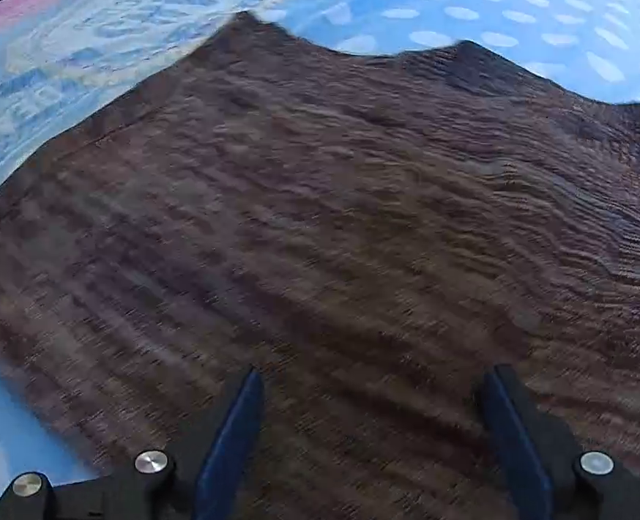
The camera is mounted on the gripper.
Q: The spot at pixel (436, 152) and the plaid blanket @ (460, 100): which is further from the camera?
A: Not in view.
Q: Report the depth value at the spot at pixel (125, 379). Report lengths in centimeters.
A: 13
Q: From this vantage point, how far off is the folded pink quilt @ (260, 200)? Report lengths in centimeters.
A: No folded pink quilt visible.
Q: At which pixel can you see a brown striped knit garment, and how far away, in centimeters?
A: (403, 229), 16 centimetres
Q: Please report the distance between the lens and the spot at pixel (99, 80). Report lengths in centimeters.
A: 27
